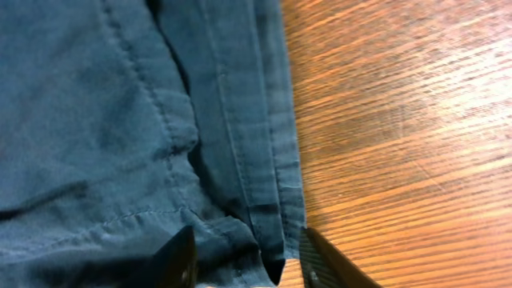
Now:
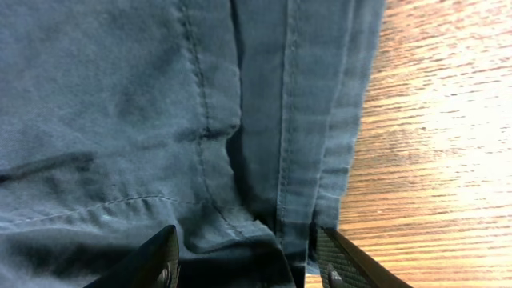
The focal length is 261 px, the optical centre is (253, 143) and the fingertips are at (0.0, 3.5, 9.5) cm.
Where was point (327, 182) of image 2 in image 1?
[284, 176]
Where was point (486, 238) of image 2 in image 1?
[438, 205]
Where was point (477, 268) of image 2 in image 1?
[441, 232]
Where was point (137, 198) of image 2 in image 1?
[130, 215]
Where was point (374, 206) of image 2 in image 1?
[334, 191]
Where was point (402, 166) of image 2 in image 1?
[346, 153]
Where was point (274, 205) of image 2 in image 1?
[243, 202]
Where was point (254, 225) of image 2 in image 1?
[227, 220]
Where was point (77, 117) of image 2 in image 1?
[67, 153]
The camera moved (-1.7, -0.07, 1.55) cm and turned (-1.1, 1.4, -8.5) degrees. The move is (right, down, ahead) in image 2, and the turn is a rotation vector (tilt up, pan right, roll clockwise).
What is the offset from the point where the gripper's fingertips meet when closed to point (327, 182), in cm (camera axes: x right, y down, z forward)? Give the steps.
In image 1: (284, 176)
Lens distortion: small
Corrected for the turn = (284, 176) rotated by (1.1, -1.4, 8.5) degrees = (273, 175)
Parallax in x = 273 - 327 = -54 px
Pixels from centre = 273 - 253 = 20 px
Depth = (focal length * move right - pixels from centre * move ahead) / parallax = (261 * (-1.7) - 20 * 1.55) / (-54) = (-443.7 - 31) / (-54) = -474.7 / (-54) = 8.8 cm
Right of the camera = (x - centre x) * depth / focal length = (327 - 253) * 8.8 / 261 = 2.5 cm
Down from the camera = (y - centre y) * depth / focal length = (182 - 143) * 8.8 / 261 = 1.3 cm
From the fingertips = (right, down, depth) - fingertips = (2.5, 1.3, 8.8) - (0.0, 3.5, 9.5) = (2.5, -2.2, -0.7) cm
Is that point where the fingertips would close? no
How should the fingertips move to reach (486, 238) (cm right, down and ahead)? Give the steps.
In image 1: (438, 205)
Lens distortion: small
Corrected for the turn = (438, 205) rotated by (1.1, -1.4, 8.5) degrees = (417, 224)
Parallax in x = 417 - 486 = -69 px
Pixels from centre = 417 - 253 = 164 px
Depth = (focal length * move right - pixels from centre * move ahead) / parallax = (261 * (-1.7) - 164 * 1.55) / (-69) = (-443.7 - 254.2) / (-69) = -697.9 / (-69) = 10.1 cm
Right of the camera ≈ 9.2 cm
Down from the camera ≈ 3.7 cm
From the fingertips = (right, down, depth) - fingertips = (9.2, 3.7, 10.1) - (0.0, 3.5, 9.5) = (9.2, 0.2, 0.6) cm
Is that point where the fingertips would close? no
